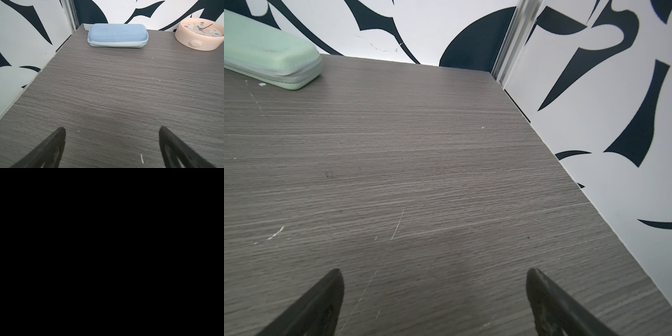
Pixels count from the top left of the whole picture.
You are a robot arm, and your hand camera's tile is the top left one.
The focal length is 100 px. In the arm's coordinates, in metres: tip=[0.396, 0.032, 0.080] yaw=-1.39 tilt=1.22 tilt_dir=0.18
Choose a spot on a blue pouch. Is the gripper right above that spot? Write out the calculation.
Blue pouch: at (117, 34)
Going straight down, the gripper lands at: (108, 149)
Error right in the image ~ 0.027 m
Error up in the image ~ 0.255 m
Image right, in the arm's axes = (cos(yaw), sin(yaw)) = (cos(-1.39), sin(-1.39)) = (0.180, -0.984)
Image up, in the arm's axes = (-sin(yaw), cos(yaw)) = (0.984, 0.180)
Move = error right * image right + error up * image up = 0.027 * (0.180, -0.984) + 0.255 * (0.984, 0.180) = (0.256, 0.019) m
Goal = tip + move = (0.396, 0.032) + (0.256, 0.019) = (0.652, 0.051) m
Length of the move = sqrt(0.256**2 + 0.019**2) = 0.257 m
Lined up (within 0.02 m)? 0.257 >= 0.02, so no
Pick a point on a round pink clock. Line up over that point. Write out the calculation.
Round pink clock: at (201, 34)
Going straight down, the gripper lands at: (108, 149)
Error right in the image ~ 0.288 m
Error up in the image ~ 0.268 m
Image right, in the arm's axes = (cos(yaw), sin(yaw)) = (cos(-1.39), sin(-1.39)) = (0.180, -0.984)
Image up, in the arm's axes = (-sin(yaw), cos(yaw)) = (0.984, 0.180)
Move = error right * image right + error up * image up = 0.288 * (0.180, -0.984) + 0.268 * (0.984, 0.180) = (0.316, -0.235) m
Goal = tip + move = (0.396, 0.032) + (0.316, -0.235) = (0.712, -0.203) m
Length of the move = sqrt(0.316**2 + (-0.235)**2) = 0.394 m
Already lined up (within 0.02 m)? 0.394 >= 0.02, so no
